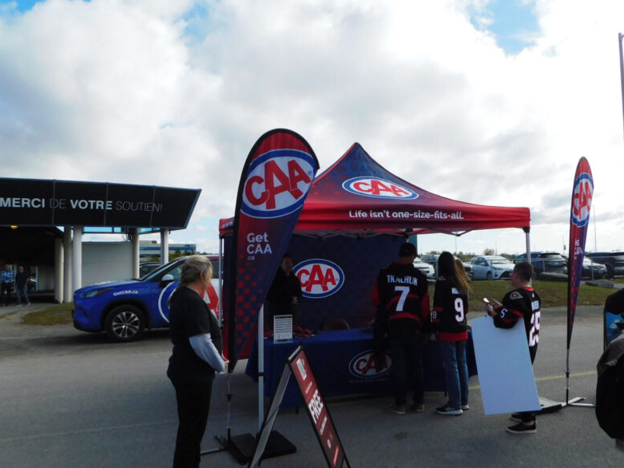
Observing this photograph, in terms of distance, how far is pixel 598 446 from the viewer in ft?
14.5

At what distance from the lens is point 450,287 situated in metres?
5.38

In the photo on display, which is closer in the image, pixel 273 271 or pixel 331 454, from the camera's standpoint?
pixel 331 454

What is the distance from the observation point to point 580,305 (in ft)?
53.3

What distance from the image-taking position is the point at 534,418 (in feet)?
15.9

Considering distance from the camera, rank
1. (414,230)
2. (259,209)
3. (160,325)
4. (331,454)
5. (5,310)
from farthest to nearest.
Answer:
(5,310) → (160,325) → (414,230) → (259,209) → (331,454)

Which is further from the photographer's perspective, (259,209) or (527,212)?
(527,212)

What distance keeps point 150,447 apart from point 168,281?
21.6ft

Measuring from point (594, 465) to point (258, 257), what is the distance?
3151 millimetres

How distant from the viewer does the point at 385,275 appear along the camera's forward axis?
5.59 meters

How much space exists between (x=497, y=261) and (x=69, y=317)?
23573 mm

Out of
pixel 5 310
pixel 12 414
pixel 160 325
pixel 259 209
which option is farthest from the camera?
pixel 5 310

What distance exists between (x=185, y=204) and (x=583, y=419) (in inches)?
795

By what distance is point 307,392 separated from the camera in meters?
3.70

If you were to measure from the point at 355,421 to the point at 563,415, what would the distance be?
2.16m

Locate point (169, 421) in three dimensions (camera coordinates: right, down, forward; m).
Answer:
(-1.46, 1.94, 5.53)

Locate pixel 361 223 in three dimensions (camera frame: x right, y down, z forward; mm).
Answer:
(563, -122, 5883)

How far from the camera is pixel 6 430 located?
5.35 meters

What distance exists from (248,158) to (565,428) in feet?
12.8

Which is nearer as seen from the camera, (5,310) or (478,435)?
(478,435)

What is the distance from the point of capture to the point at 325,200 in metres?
6.03

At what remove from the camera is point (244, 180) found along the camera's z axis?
170 inches

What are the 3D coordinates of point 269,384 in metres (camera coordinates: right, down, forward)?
(-0.43, 1.57, 5.51)
